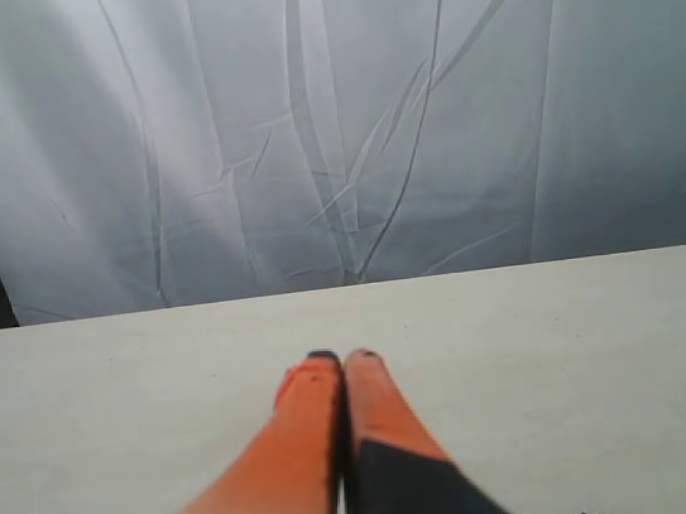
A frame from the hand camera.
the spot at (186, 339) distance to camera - 671 mm
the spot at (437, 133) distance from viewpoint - 796 mm
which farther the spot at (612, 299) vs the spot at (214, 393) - The spot at (612, 299)
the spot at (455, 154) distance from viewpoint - 816 mm
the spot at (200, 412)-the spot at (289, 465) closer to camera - The spot at (289, 465)
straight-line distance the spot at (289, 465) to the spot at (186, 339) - 618 mm
